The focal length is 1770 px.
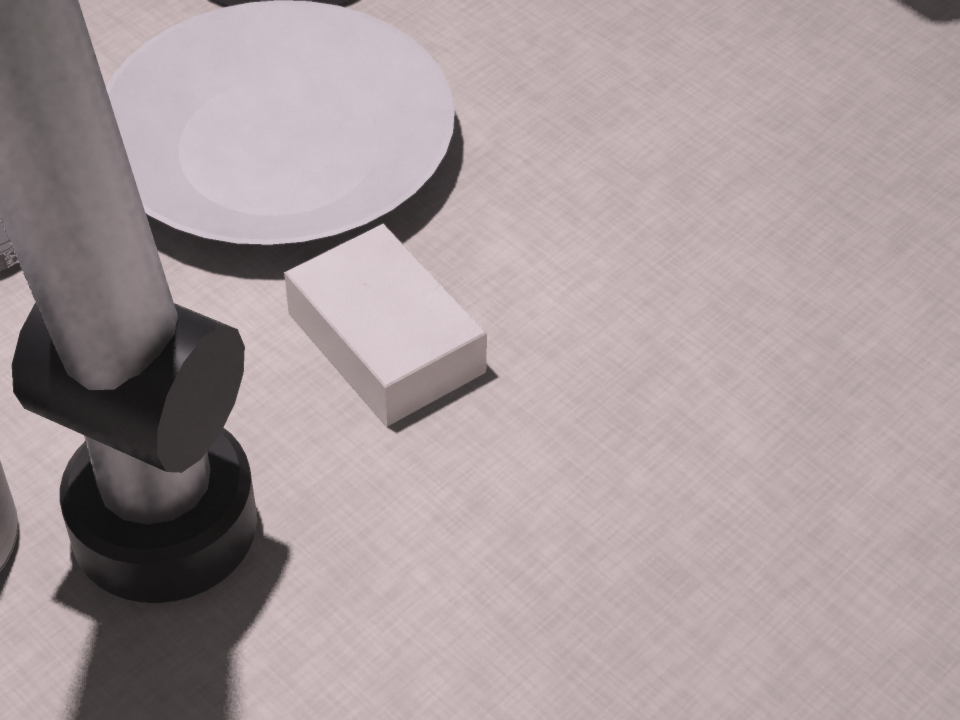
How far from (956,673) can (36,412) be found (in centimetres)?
35.5

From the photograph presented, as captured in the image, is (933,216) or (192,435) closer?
(192,435)

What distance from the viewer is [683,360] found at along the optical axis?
767mm

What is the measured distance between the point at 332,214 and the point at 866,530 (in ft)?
0.91

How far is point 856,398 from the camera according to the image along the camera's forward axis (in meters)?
0.76

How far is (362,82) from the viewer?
86.8cm

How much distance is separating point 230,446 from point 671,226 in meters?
0.24

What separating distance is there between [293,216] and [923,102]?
317mm

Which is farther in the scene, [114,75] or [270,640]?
[114,75]

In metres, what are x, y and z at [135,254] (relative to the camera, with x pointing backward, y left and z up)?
(-0.559, 0.109, 0.033)

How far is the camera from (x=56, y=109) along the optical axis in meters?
0.49

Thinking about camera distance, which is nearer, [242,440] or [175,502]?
[175,502]

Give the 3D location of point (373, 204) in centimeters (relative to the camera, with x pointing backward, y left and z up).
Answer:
(-80.2, 4.8, 7.0)

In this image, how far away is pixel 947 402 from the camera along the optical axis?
2.474ft

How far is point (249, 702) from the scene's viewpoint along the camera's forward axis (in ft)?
2.16

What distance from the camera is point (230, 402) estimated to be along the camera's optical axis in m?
0.64

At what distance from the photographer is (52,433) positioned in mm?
738
